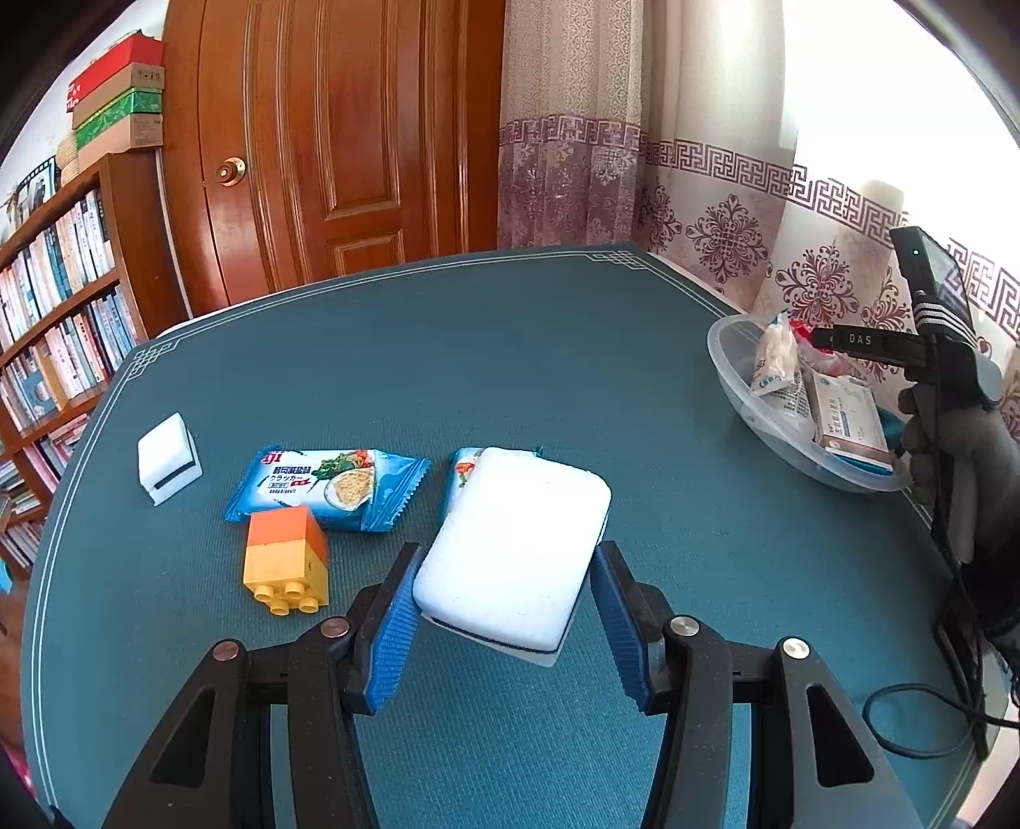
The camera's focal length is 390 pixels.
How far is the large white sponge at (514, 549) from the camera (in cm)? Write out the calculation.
True span ≈ 4.4 cm
Endpoints: (442, 523), (587, 576)
Apparent span = sqrt((587 - 442)^2 + (576 - 523)^2) = 154 px
Depth = focal length * true span / apparent span = 390 * 4.4 / 154 = 11.1 cm
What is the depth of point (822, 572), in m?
0.17
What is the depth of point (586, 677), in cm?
14.5
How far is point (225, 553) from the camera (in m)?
0.17
